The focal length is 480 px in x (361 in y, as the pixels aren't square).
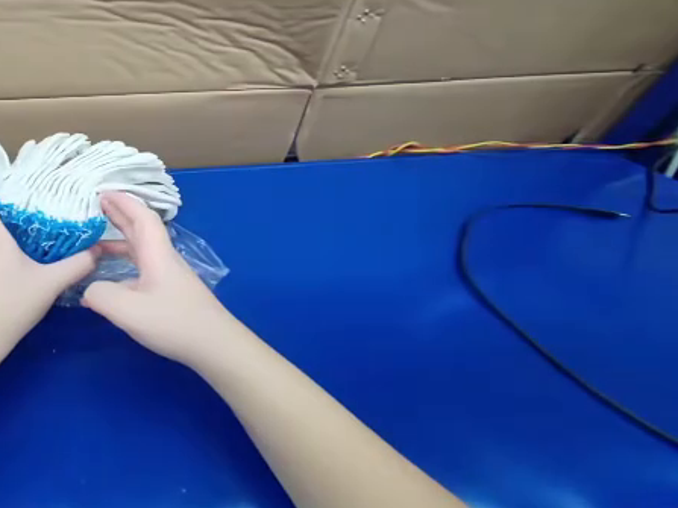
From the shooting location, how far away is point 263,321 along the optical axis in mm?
455

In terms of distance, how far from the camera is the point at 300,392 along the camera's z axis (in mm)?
301

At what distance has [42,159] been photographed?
33.2cm

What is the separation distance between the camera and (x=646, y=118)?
2.791 feet

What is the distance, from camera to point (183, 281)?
0.297m

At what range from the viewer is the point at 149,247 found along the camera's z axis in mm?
296

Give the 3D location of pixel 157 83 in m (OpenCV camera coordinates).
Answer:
(-0.147, -0.212, 0.445)

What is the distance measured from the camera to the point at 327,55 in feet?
1.659

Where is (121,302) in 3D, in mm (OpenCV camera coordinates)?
(-109, 44, 275)

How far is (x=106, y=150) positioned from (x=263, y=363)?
0.214 m

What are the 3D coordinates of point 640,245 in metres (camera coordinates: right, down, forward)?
(0.242, -0.028, 0.644)

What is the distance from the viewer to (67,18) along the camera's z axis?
0.331 metres

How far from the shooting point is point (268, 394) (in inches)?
11.57
